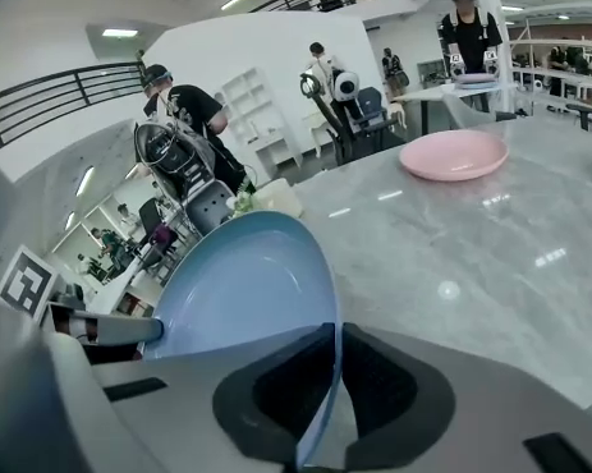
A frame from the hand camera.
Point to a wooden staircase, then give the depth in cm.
Not in frame
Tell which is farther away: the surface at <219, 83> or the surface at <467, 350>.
The surface at <219, 83>
